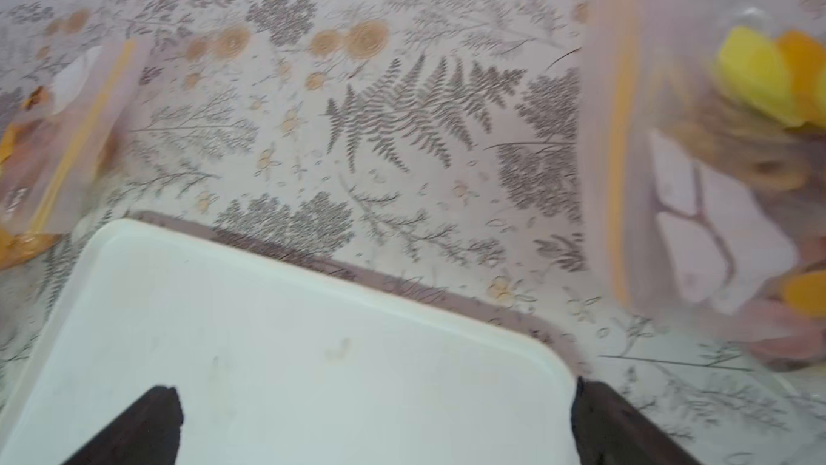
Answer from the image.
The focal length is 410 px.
Quick check: the white plastic tray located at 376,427 or the ziploc bag located at 61,139, which is closer to the claw?
the white plastic tray
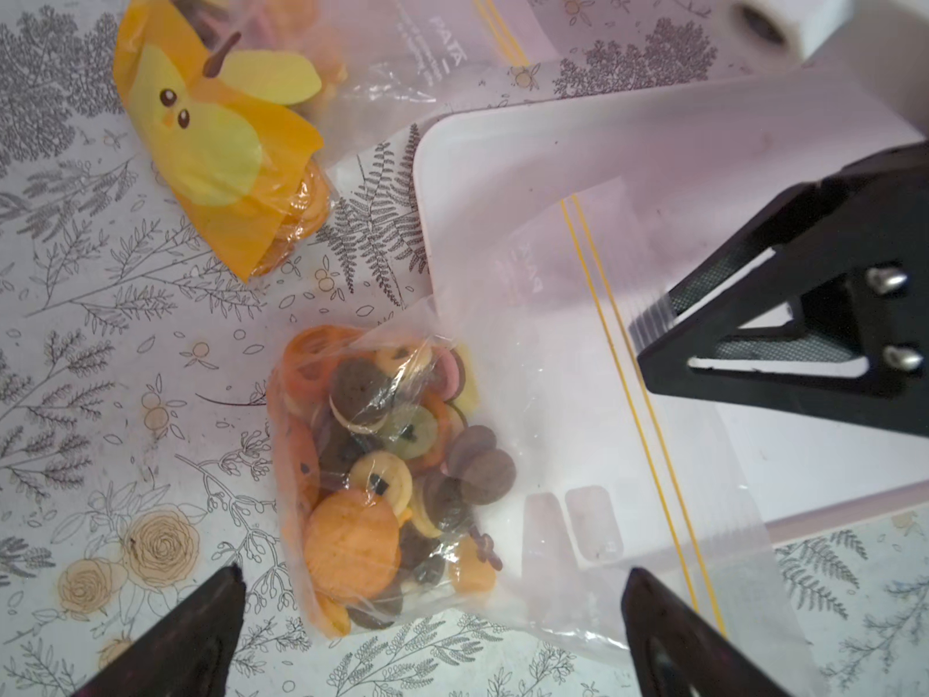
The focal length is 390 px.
Quick check: the ziploc bag located at 388,475 or the white tray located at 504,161, which is closer to the claw?
the ziploc bag
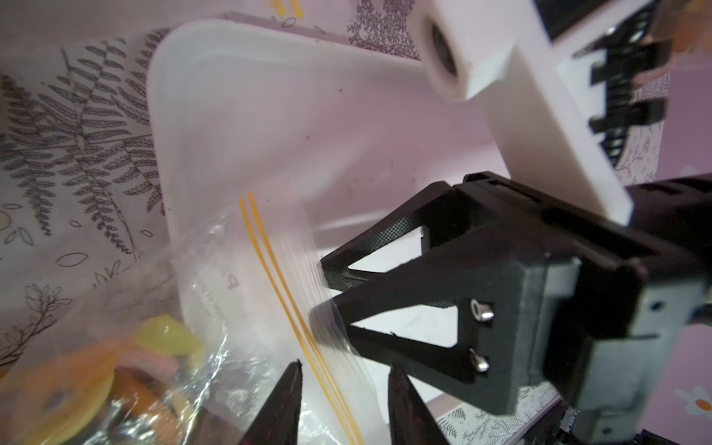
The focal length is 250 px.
Quick check: the ziploc bag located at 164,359 or the white tray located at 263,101, which is closer to the claw?
the ziploc bag
